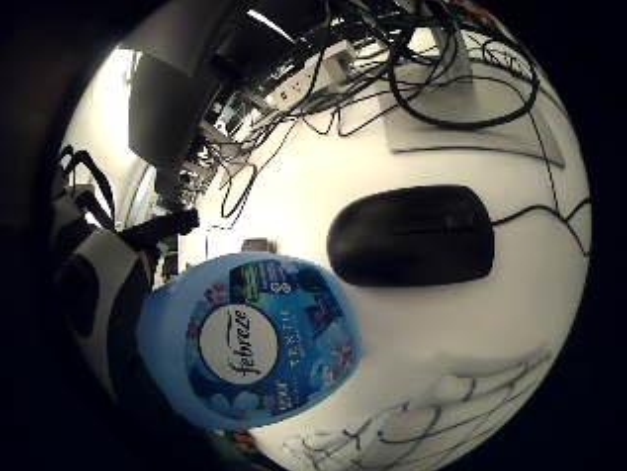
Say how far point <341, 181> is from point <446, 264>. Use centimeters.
12.1cm
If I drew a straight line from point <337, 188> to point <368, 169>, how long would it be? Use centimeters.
3.8cm
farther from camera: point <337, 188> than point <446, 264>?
yes
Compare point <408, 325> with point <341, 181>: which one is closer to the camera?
point <408, 325>
